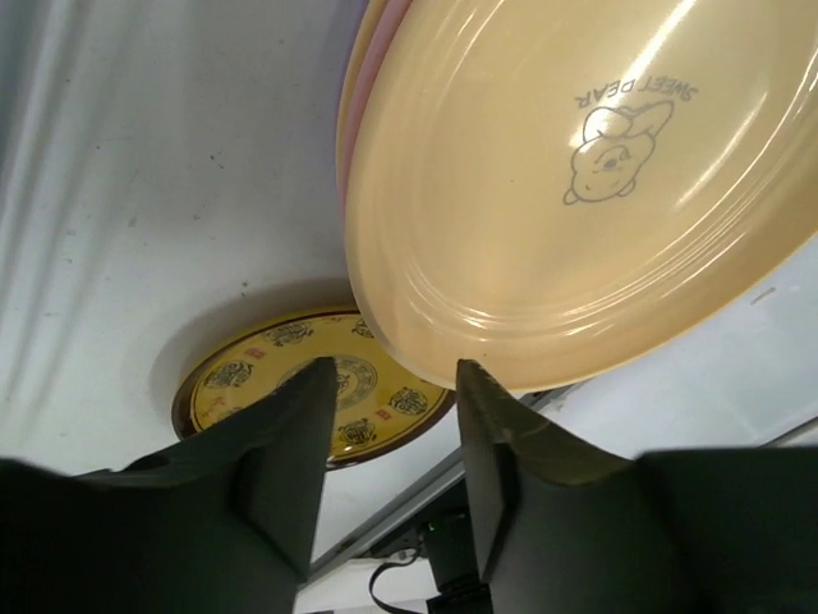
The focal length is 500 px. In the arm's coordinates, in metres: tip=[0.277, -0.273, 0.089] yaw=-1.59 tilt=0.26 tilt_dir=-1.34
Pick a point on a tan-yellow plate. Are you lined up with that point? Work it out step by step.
Tan-yellow plate: pixel (580, 173)
Spot straight below the gripper: (382, 333)
Gap right in the image ≈ 0.075 m
Gap up in the image ≈ 0.030 m
Image right, in the arm's axes = (cos(yaw), sin(yaw)) = (cos(-1.59), sin(-1.59)) = (-0.019, -1.000)
Image up, in the arm's axes = (-sin(yaw), cos(yaw)) = (1.000, -0.019)
Move = gap right × image right + gap up × image up = 0.075 × (-0.019, -1.000) + 0.030 × (1.000, -0.019) = (0.029, -0.076) m
Goal = tip + move = (0.277, -0.273) + (0.029, -0.076) = (0.306, -0.349) m
Distance to move = √(0.029² + (-0.076)²) = 0.081 m
Lined up (within 0.02 m)? 0.081 ≥ 0.02, so no
